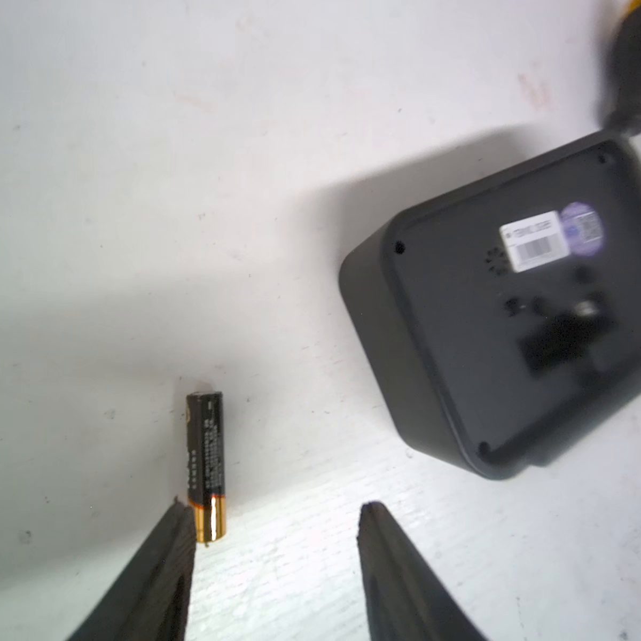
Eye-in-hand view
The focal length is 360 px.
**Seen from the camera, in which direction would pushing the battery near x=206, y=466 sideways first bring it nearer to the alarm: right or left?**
right

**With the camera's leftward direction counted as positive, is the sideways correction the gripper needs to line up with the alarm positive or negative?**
negative

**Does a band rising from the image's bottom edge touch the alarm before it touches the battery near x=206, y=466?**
no

